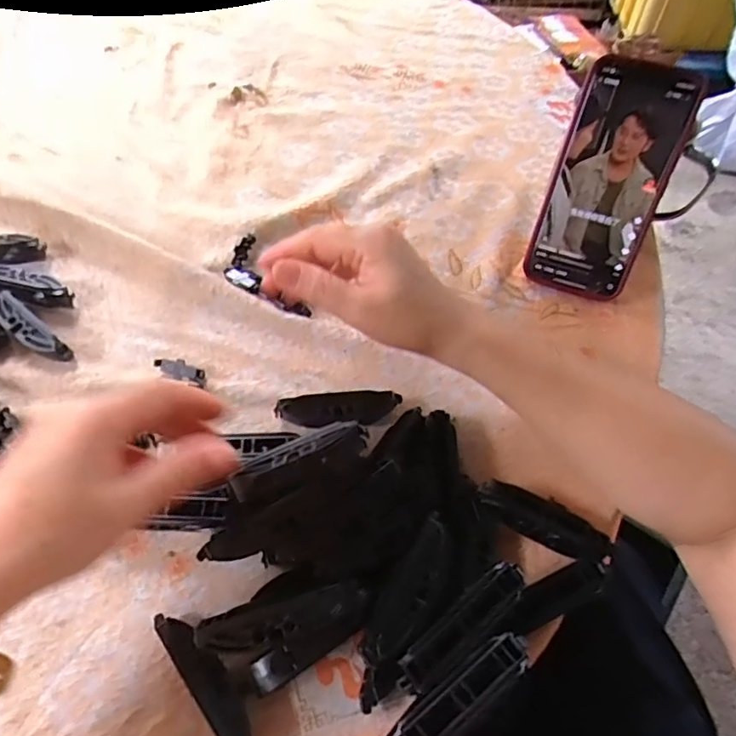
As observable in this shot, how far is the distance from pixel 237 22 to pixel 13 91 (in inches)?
9.80

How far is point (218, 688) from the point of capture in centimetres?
26.4

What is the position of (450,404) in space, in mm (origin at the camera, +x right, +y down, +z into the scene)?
(56, 25, 370)

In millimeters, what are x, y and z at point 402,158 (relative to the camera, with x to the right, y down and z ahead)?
(32, -189, 496)

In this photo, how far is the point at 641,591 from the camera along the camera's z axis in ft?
1.683

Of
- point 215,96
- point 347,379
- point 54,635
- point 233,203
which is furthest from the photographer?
point 215,96

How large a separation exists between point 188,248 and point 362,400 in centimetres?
19.8

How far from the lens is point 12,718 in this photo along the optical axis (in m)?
0.265

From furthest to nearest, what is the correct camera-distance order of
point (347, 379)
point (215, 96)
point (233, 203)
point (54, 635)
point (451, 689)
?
point (215, 96) > point (233, 203) > point (347, 379) > point (54, 635) > point (451, 689)

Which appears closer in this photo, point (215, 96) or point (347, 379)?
point (347, 379)

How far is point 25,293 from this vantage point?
0.398 m

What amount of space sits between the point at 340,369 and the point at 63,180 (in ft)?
1.002

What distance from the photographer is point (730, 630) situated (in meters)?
0.298

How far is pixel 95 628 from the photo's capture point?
290 millimetres

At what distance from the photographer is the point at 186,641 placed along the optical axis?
0.891ft

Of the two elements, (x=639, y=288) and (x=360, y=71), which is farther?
(x=360, y=71)

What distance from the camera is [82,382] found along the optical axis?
0.366 m

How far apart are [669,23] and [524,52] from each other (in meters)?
0.857

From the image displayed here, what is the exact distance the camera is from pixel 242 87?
54.4 cm

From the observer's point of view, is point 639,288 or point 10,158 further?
point 10,158

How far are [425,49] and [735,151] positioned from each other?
0.761 metres

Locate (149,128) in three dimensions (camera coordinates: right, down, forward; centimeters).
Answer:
(-20.6, -22.6, 51.6)

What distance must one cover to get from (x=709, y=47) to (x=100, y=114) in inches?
45.47
